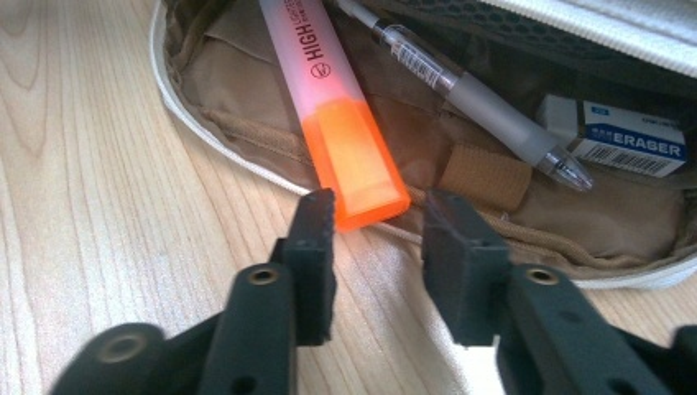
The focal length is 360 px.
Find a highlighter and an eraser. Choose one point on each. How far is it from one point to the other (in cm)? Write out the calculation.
Highlighter: at (342, 124), depth ≈ 12.3 cm
Eraser: at (623, 137), depth ≈ 11.6 cm
Offset in the image plane ≈ 9.2 cm
Depth offset = 12.3 - 11.6 = 0.7 cm
Straight-line distance = √(offset in the image plane² + depth offset²) = √(9.2² + 0.7²) = 9.2 cm
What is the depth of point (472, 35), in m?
0.15
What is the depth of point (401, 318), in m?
0.11
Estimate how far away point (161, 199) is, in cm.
13.5
